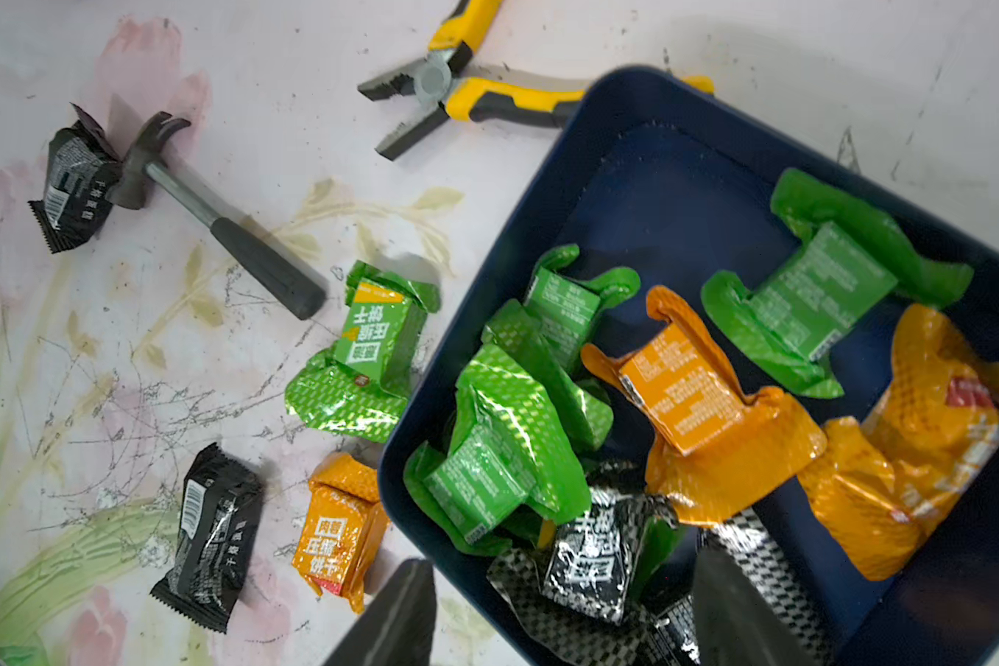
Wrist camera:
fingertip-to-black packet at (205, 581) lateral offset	19.3 centimetres to the left
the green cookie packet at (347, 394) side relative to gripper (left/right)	left
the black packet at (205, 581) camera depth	26.9 centimetres
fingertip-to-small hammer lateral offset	15.5 centimetres to the left
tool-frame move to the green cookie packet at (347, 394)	10.5 centimetres to the left, then 5.8 centimetres down, then 13.5 centimetres forward
